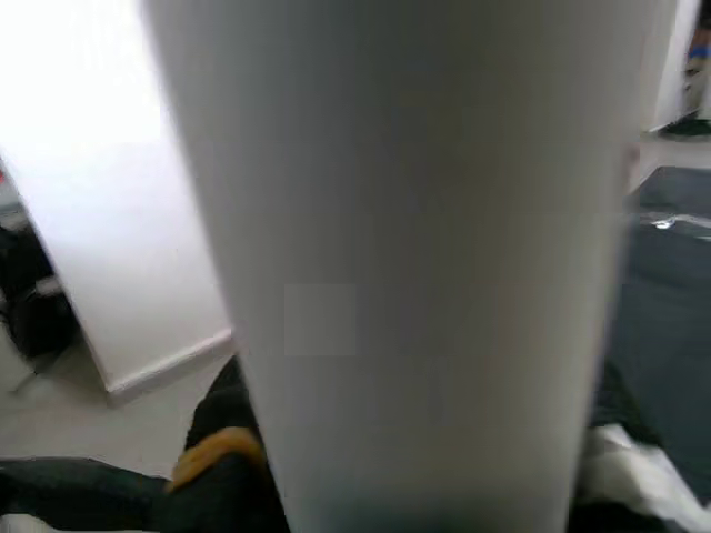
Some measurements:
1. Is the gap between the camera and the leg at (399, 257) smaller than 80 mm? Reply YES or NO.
YES
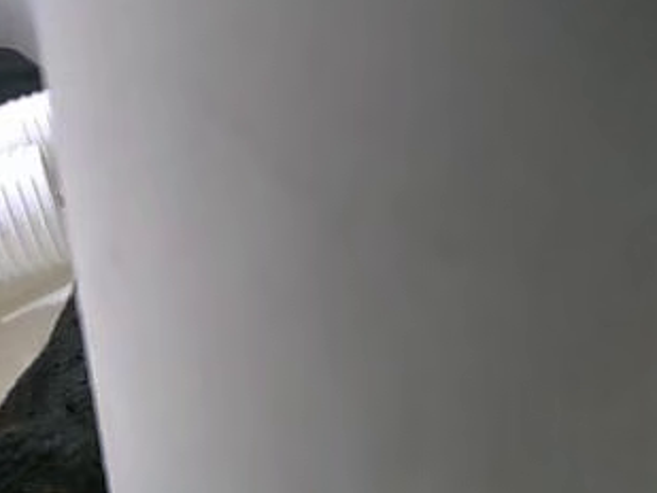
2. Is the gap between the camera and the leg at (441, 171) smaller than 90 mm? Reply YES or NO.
YES
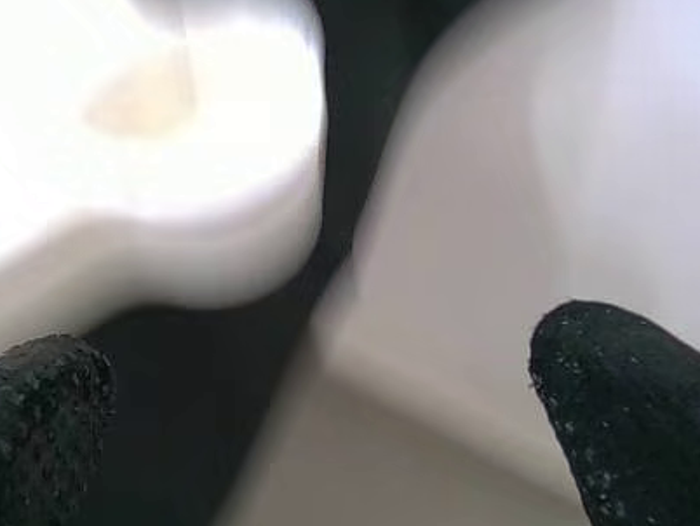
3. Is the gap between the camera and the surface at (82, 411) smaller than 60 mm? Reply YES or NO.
NO
